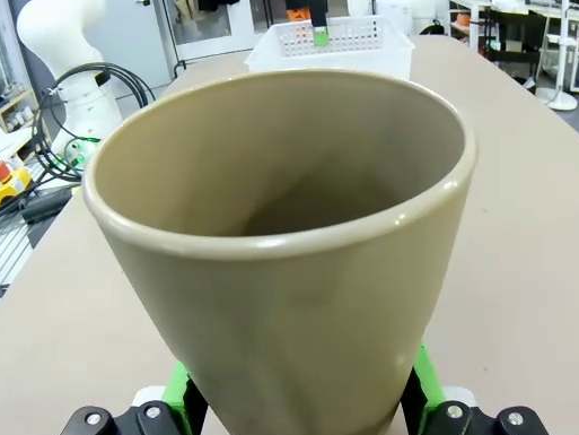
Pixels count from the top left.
Say the depth of the point at x=305, y=12.
Options: 3.0 m | 8.5 m | 5.1 m
3.0 m
What is the distance between the point at x=360, y=179 and the point at x=511, y=40, measured point to point?
Options: 1.9 m | 2.9 m | 1.2 m
2.9 m
Could you estimate how far the point at x=123, y=44 is from the camera?
Options: 1.2 m | 2.1 m | 3.6 m | 6.3 m
3.6 m
Find the distance between the point at x=571, y=28 and the camera.
Options: 2.3 m | 1.1 m
2.3 m
Would you say the point at x=350, y=383 or the point at x=360, y=179 is farther from the camera?
Options: the point at x=350, y=383 | the point at x=360, y=179
the point at x=360, y=179
I need to know if the point at x=253, y=147 is closer than 0.079 m to the camera.
Options: Yes | No
No
